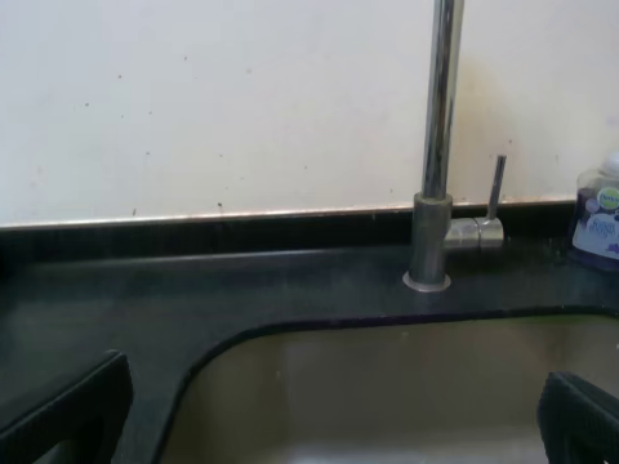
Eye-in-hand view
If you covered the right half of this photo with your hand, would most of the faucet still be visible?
No.
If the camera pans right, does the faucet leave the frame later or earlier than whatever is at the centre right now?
Later.
